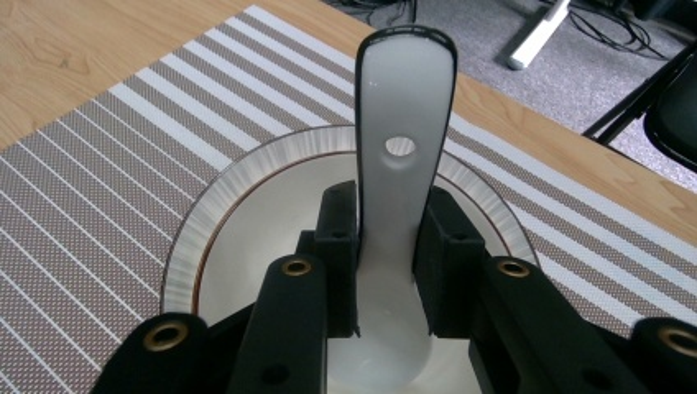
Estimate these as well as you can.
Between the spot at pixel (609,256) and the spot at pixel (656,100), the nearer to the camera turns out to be the spot at pixel (609,256).
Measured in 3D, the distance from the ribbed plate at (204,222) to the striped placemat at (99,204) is 8.0 cm.
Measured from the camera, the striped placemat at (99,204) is 20.9 cm away.
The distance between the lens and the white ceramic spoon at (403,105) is 7.7 cm.
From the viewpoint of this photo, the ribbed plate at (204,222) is 18.1 cm away.
